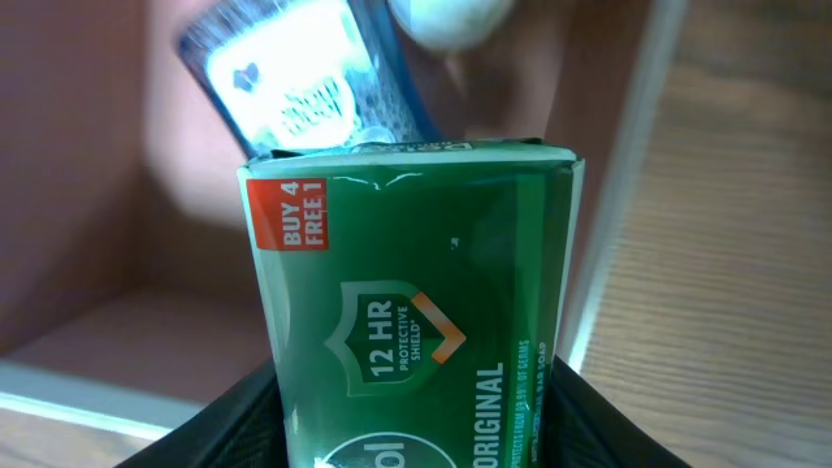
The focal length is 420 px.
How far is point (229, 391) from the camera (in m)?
0.07
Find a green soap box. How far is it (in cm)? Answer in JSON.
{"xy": [410, 286], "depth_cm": 6.5}
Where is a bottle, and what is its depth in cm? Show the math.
Pixel: (293, 78)
Opposite edges: (197, 82), (404, 63)
Span in pixels = √((404 - 197)² + (82 - 63)²) = 208 px
Real span ≈ 7.5 cm
Depth = focal length × real span / span in pixels = 420 × 7.5 / 208 = 15.1 cm
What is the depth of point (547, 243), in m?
0.06
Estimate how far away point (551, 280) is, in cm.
6.5
